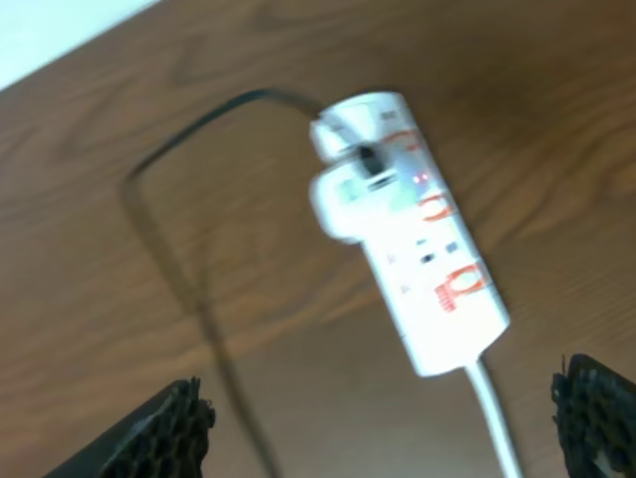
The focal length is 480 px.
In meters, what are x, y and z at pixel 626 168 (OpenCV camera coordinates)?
(0.213, -0.049, 0.311)

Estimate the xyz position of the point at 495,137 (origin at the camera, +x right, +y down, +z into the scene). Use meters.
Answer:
(0.133, -0.076, 0.345)

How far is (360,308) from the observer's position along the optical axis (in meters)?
0.354

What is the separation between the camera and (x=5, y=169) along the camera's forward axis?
0.500m

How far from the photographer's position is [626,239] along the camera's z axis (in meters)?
0.302

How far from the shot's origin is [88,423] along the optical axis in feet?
1.353

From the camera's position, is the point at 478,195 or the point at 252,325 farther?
the point at 252,325

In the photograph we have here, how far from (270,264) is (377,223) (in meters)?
0.110

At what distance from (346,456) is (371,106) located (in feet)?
0.826

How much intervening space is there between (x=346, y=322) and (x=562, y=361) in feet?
0.492

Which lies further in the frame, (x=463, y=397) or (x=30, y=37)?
(x=30, y=37)

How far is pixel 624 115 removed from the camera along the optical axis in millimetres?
318

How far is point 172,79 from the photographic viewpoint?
17.88 inches

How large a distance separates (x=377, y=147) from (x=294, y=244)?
111mm

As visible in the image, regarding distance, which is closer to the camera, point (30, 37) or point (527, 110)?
point (527, 110)

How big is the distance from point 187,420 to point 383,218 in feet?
0.774

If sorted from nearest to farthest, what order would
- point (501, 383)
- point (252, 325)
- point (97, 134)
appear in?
point (501, 383)
point (252, 325)
point (97, 134)

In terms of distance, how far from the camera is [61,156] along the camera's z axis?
479mm

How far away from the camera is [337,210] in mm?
319

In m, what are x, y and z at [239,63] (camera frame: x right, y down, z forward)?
(-0.069, -0.157, 0.433)

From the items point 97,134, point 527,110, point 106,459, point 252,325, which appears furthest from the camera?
point 97,134

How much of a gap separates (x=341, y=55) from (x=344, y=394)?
10.62 inches

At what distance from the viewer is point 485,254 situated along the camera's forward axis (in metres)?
0.333
